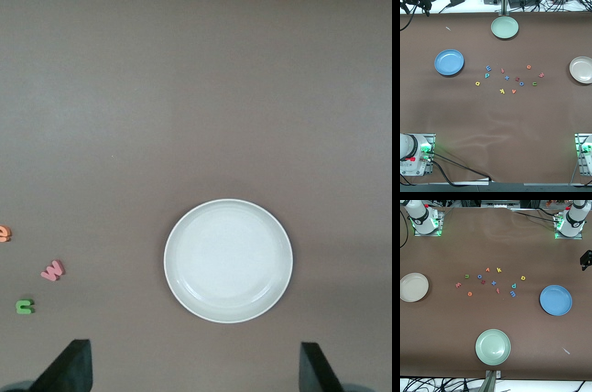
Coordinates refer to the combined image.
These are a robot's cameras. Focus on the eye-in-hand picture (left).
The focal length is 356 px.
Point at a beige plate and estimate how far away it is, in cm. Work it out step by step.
Pixel: (227, 260)
Edges: (164, 261), (292, 261)
Size in the image = 292 - 164 = 128 px
True size ≈ 19.9 cm
Depth = focal length · true size / size in the image = 356 · 19.9 / 128 = 55.3 cm
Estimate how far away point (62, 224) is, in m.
0.562
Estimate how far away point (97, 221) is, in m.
0.561
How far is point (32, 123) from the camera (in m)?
0.537
